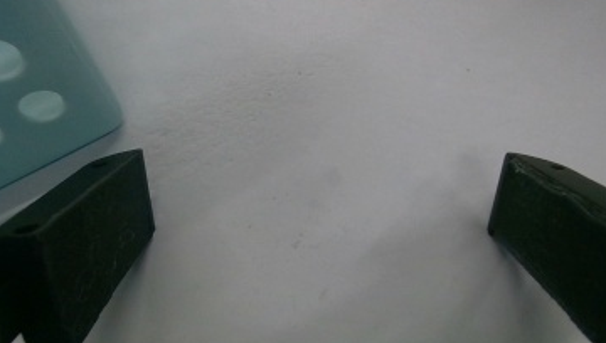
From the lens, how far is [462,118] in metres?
0.117

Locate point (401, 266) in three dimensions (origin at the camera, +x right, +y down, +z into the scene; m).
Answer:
(0.026, 0.025, 0.095)

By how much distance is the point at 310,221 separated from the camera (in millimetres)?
99

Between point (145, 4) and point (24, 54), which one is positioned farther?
point (145, 4)

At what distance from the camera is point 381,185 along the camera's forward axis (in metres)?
0.105

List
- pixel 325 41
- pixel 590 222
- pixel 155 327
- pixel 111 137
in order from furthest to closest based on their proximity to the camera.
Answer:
pixel 325 41
pixel 111 137
pixel 155 327
pixel 590 222

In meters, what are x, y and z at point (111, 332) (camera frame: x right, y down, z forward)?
(-0.045, 0.038, 0.085)

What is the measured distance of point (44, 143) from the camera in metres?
0.095

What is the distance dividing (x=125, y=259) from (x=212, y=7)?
0.099m

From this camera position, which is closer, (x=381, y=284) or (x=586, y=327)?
(x=586, y=327)

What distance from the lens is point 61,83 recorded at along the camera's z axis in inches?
3.30

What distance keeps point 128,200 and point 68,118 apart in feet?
0.112

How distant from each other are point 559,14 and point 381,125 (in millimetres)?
92

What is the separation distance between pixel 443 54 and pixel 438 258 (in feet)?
0.241

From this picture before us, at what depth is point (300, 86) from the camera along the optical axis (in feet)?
0.394

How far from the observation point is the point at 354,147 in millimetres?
110

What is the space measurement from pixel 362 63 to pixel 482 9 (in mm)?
57

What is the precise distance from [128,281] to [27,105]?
0.157 feet

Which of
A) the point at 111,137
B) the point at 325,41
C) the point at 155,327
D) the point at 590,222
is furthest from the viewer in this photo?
the point at 325,41

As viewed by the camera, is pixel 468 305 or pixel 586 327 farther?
pixel 468 305

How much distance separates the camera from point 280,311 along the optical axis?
88mm

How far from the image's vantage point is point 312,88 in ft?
0.394

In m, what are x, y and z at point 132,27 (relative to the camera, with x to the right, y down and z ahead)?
(-0.061, -0.051, 0.129)
